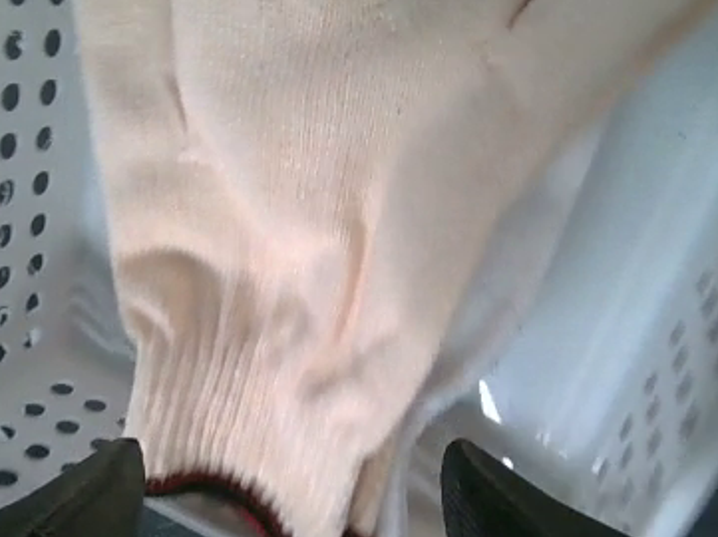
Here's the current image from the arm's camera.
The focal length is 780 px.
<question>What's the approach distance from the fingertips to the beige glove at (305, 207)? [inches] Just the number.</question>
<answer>2.7</answer>
